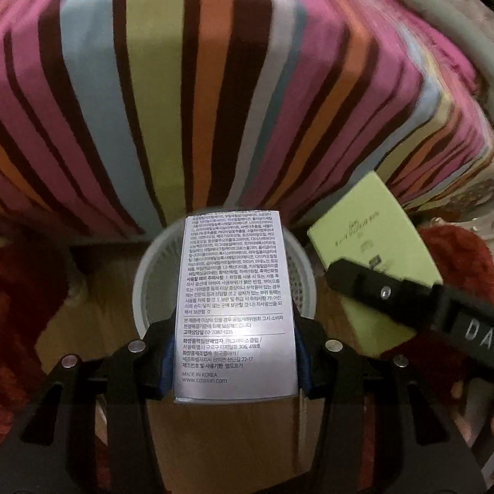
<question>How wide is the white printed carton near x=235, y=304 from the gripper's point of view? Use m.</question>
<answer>About 0.046m.</answer>
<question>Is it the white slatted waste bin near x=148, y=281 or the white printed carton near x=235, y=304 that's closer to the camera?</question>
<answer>The white printed carton is closer to the camera.</answer>
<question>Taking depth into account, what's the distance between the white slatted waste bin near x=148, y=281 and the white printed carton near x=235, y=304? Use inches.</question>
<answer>8.9in</answer>
